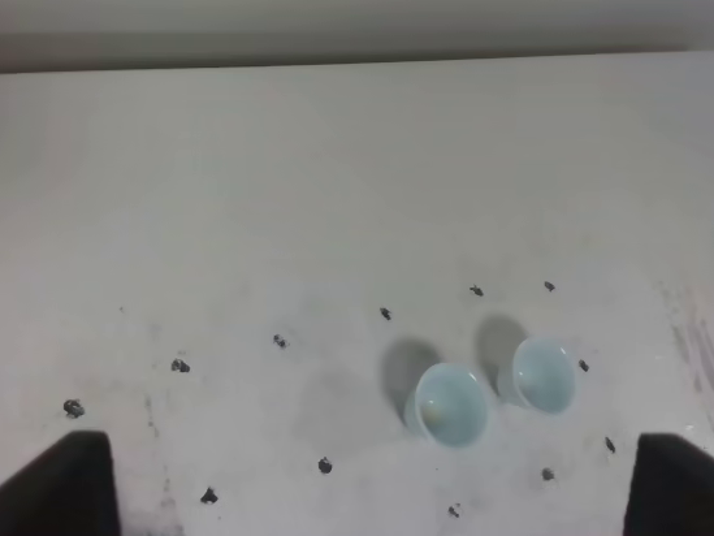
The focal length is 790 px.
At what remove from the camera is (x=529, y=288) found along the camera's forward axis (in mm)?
627

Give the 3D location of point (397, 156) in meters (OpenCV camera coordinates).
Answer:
(0.031, -0.085, 0.604)

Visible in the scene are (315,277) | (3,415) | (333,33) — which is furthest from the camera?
(333,33)

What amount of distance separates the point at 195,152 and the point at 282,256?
0.090 m

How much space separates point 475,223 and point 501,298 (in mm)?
62

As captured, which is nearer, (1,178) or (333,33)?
(1,178)

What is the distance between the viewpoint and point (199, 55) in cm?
62.0

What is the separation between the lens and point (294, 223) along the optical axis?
54.3cm

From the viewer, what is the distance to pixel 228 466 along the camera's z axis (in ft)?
1.547

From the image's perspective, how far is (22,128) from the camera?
0.475 meters

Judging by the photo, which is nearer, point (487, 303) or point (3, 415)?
point (3, 415)

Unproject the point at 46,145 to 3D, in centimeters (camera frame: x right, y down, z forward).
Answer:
(-18.8, -7.4, 47.8)

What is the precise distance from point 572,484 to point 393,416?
155 mm

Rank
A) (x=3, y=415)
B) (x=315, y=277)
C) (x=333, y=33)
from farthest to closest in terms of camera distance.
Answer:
(x=333, y=33) > (x=315, y=277) > (x=3, y=415)

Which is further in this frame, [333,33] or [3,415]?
[333,33]

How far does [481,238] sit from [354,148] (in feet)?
0.405

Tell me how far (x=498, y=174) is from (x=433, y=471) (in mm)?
250

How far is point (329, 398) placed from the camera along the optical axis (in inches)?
20.30

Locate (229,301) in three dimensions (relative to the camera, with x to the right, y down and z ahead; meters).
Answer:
(-0.081, 0.021, 0.503)

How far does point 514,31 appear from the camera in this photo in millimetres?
733

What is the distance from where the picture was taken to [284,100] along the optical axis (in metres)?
0.571

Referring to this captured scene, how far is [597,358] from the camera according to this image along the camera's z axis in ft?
2.093

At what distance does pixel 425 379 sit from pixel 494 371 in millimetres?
86
